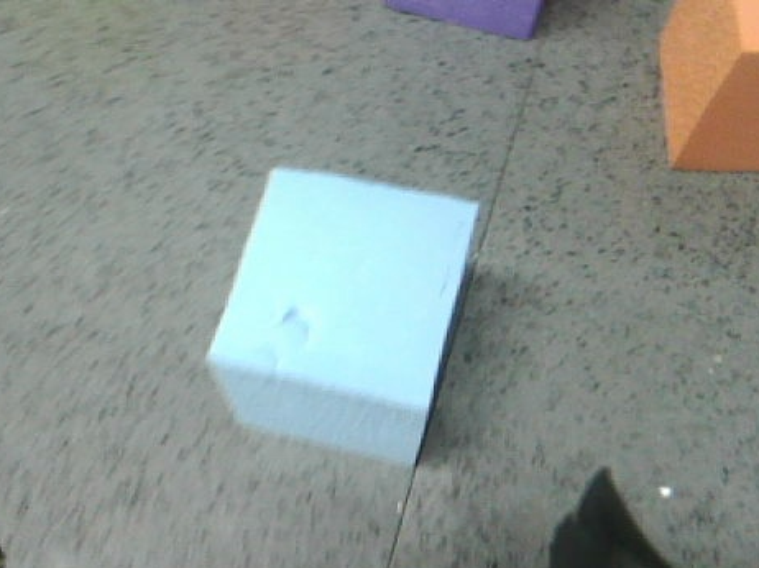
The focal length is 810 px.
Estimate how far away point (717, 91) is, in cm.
24.7
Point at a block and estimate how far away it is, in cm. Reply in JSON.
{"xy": [326, 352], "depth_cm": 21.1}
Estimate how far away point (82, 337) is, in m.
0.283
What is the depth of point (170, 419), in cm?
27.0
